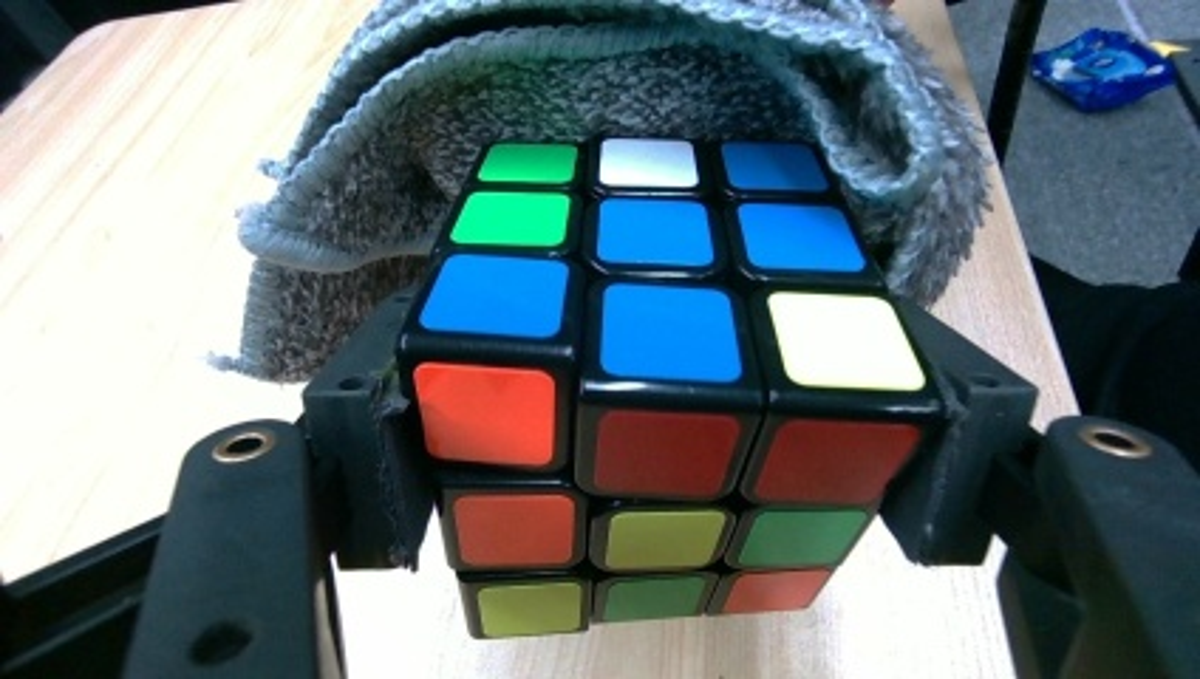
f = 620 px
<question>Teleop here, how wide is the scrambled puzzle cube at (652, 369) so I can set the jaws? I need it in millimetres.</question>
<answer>63 mm</answer>
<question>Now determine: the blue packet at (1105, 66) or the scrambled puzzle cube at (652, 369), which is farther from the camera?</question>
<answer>the blue packet</answer>
